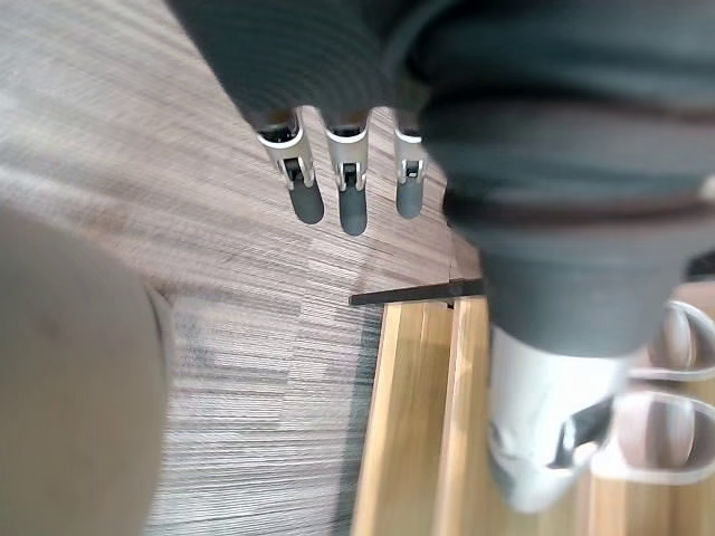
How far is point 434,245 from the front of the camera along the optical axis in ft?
2.660

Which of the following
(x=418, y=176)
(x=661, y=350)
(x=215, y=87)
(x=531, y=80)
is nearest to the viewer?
(x=531, y=80)

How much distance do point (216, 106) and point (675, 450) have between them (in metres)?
0.728

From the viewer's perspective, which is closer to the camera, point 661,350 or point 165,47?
point 661,350

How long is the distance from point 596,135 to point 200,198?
566mm

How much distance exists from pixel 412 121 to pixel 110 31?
627 mm

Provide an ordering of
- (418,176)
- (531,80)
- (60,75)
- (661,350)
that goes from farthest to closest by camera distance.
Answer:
1. (60,75)
2. (661,350)
3. (418,176)
4. (531,80)

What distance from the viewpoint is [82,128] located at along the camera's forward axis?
0.444m

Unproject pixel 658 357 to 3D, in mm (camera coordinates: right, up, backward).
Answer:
(267, -74, -312)

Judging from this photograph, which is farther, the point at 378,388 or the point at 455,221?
the point at 378,388

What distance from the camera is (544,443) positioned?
6.8cm

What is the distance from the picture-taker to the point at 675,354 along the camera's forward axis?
330mm

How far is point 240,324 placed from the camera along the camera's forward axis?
1.774ft

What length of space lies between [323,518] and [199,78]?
762mm

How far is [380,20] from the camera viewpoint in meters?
0.050

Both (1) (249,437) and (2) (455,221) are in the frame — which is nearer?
(2) (455,221)

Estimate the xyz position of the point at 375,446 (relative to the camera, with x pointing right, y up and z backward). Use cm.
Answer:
(1.2, -27.8, -55.7)

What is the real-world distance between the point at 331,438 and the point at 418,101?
2.115 ft

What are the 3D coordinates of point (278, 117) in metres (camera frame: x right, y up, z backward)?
(-0.023, 0.041, -0.086)

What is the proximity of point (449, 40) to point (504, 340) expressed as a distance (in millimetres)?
49

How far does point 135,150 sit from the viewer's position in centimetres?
47.7

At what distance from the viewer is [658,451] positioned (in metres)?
0.314

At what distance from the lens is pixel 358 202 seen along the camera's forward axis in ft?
0.514
